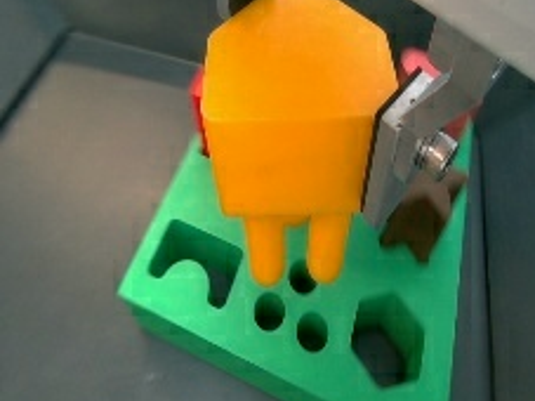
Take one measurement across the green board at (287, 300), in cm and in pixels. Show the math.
True span ≈ 23.2 cm
Endpoints: (128, 270), (452, 332)
Apparent span = √((452 - 128)² + (332 - 270)²) = 330 px
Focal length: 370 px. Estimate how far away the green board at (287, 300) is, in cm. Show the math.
Distance = focal length × true span / apparent span = 370 × 23.2 / 330 = 26.0 cm
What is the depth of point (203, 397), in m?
0.278
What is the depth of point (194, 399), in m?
0.276
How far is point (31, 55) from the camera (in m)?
0.412
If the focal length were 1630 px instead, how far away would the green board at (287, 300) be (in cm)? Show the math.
Distance = focal length × true span / apparent span = 1630 × 23.2 / 330 = 114.6 cm
